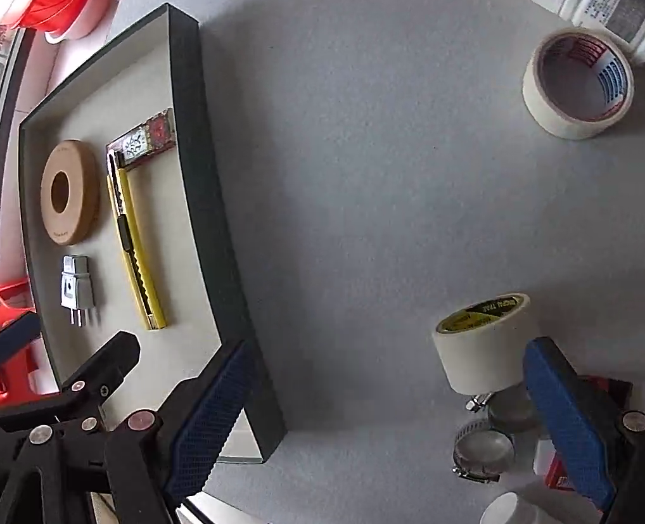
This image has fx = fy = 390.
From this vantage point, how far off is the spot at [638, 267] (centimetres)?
approximately 15.5 centimetres

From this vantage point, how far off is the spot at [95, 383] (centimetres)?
approximately 14.3 centimetres

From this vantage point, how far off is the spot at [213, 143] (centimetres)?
approximately 23.0 centimetres

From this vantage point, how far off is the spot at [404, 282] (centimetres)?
approximately 20.0 centimetres

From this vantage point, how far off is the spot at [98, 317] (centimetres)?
approximately 28.1 centimetres

